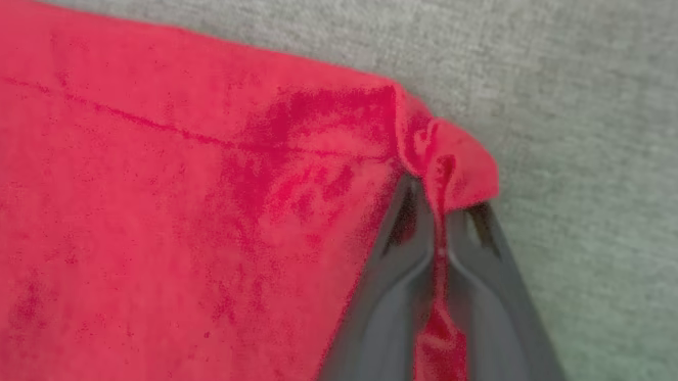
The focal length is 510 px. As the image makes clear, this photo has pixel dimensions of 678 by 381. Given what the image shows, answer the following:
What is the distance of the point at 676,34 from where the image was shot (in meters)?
0.09

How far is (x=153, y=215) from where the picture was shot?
10.6cm

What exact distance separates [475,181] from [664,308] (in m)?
0.05

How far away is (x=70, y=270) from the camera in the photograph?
0.11m

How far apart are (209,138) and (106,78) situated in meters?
0.02

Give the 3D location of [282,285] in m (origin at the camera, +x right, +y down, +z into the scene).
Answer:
(-0.010, 0.018, 0.101)

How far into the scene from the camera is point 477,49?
0.10 m

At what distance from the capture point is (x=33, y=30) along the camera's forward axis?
0.349 ft

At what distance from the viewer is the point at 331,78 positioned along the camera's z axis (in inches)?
3.74

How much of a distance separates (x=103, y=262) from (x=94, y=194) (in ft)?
0.04

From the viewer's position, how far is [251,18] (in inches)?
4.04

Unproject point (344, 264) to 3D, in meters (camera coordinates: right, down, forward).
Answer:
(0.001, 0.014, 0.098)

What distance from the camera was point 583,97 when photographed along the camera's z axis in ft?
0.30

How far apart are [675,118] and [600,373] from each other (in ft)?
0.17

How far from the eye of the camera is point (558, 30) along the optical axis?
9.2 cm

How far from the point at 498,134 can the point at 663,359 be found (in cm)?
5.6

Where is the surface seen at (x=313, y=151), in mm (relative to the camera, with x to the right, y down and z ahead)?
(-5, -8, 99)
